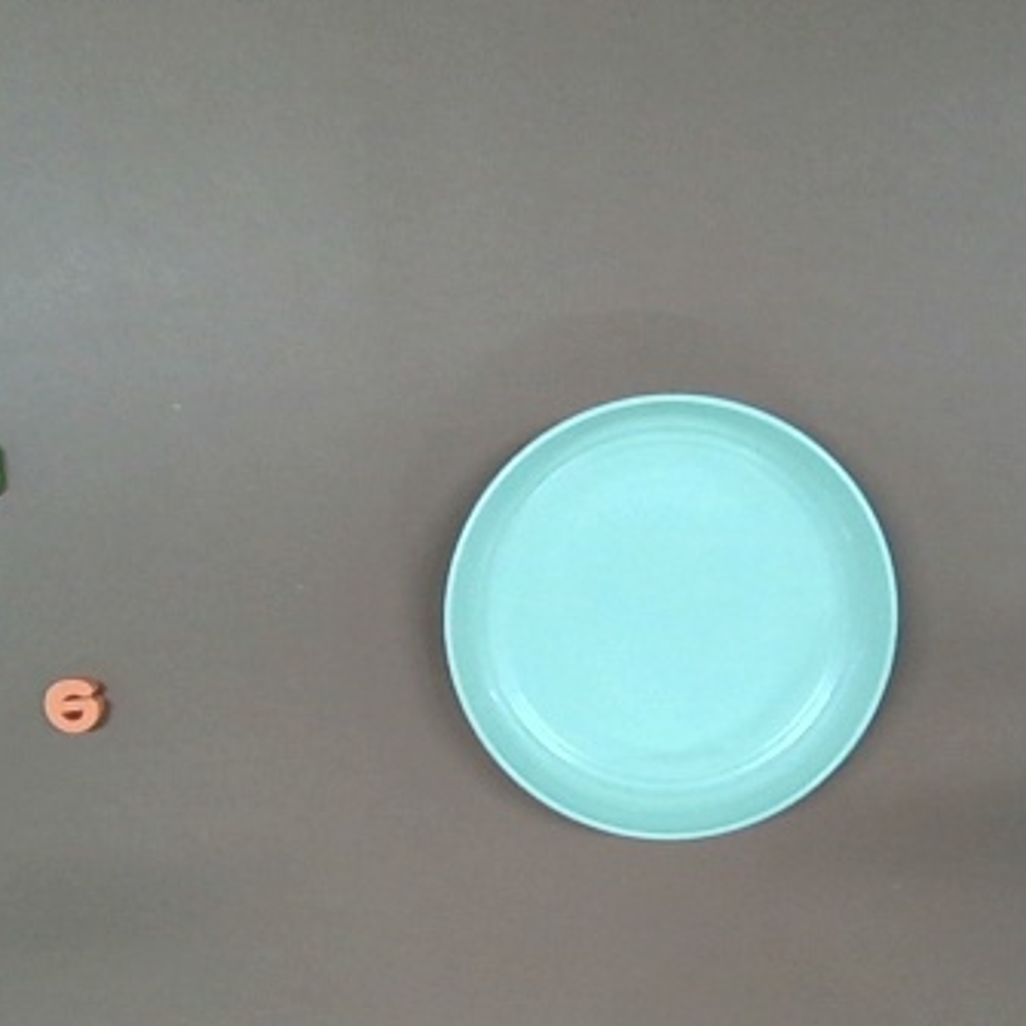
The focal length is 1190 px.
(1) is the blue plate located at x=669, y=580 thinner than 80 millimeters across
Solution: No.
